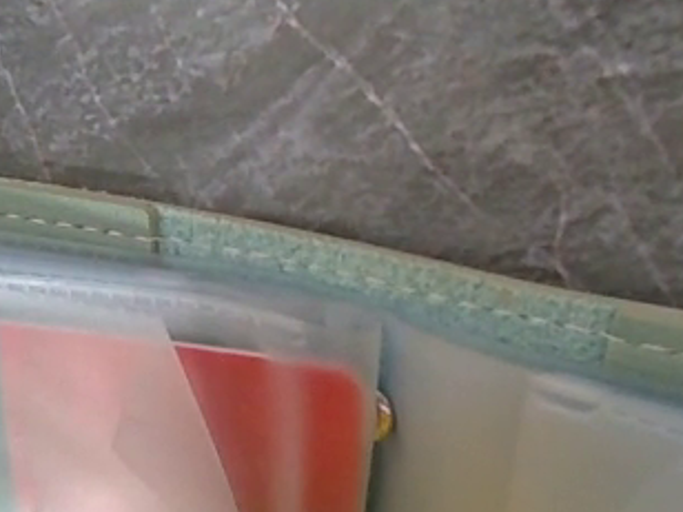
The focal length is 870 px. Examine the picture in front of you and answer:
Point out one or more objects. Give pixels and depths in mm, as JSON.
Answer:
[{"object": "red card", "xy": [282, 424], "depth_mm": 80}]

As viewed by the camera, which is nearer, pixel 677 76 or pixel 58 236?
pixel 677 76

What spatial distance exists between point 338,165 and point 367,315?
1.4cm

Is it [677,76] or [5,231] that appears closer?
[677,76]

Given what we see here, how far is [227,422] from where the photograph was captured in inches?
3.21

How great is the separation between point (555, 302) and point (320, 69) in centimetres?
2.9

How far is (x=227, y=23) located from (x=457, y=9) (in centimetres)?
2.1

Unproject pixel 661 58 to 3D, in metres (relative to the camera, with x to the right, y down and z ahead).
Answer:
(0.025, -0.015, 0.069)

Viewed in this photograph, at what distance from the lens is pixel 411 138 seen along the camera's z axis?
0.077 meters

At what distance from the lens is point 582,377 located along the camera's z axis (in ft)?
0.243

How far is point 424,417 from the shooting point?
0.079 metres

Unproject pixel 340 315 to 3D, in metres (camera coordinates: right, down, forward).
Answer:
(0.000, 0.006, 0.081)

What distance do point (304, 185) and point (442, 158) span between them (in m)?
0.013

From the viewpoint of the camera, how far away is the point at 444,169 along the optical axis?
0.077m

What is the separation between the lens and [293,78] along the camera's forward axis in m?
0.078

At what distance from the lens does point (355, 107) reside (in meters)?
0.077

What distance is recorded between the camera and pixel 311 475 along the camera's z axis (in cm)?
8.1
